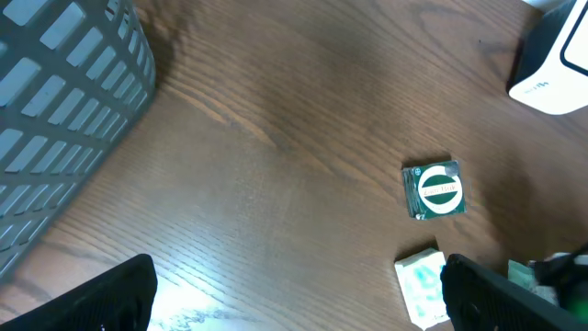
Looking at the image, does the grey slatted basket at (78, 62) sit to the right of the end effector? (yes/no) No.
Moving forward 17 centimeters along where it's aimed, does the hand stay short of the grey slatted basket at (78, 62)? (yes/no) No.
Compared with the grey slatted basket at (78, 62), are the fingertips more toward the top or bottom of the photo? Bottom.
